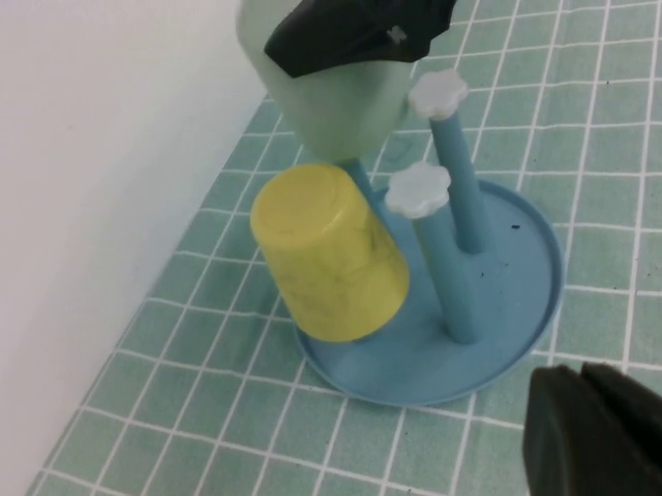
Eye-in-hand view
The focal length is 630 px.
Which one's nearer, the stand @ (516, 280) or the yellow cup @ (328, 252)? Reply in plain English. That's the yellow cup.
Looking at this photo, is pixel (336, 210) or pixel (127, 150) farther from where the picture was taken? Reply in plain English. Pixel (127, 150).
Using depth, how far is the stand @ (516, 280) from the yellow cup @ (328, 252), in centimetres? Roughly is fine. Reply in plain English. Best guess: 15 centimeters.
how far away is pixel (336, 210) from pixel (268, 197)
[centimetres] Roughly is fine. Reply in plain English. Approximately 4 centimeters.
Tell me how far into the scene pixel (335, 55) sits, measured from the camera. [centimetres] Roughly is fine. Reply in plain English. The camera is 27 centimeters from pixel (335, 55).
